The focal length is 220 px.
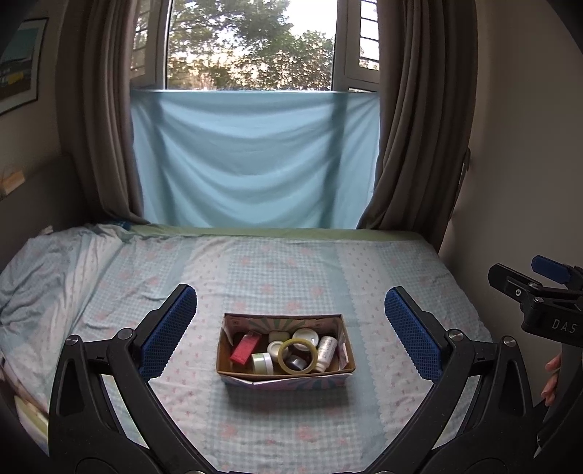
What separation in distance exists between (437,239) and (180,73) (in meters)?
1.591

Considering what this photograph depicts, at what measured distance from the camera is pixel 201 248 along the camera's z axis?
2.843 ft

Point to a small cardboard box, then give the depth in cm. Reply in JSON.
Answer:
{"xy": [284, 379], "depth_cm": 39.8}

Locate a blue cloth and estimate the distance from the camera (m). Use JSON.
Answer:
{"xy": [251, 160], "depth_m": 1.061}

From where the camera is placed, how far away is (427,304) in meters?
0.663

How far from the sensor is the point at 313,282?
0.761m

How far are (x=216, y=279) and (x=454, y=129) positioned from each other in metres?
1.208

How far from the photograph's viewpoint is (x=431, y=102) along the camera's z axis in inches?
28.06

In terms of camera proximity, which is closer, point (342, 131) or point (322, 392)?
point (322, 392)

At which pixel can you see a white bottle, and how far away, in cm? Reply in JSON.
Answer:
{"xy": [325, 353], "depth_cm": 49.7}

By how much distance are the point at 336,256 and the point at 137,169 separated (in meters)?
1.091

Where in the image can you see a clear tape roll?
(297, 356)

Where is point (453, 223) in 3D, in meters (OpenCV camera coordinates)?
(0.851, -0.001, 0.961)

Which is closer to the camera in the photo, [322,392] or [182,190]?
[322,392]

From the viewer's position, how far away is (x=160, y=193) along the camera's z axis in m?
1.127

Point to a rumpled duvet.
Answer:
(47, 269)

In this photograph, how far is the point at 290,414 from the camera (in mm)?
388

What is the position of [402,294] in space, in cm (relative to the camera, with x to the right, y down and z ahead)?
(5.4, 3.4, 9.5)

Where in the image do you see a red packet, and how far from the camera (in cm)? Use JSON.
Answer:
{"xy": [245, 348], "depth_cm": 50.3}

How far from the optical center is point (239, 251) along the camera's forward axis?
2.854 feet

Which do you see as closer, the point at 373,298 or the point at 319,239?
the point at 373,298

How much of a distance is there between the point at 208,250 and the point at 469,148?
1.272 m

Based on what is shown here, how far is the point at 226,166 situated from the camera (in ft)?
3.509
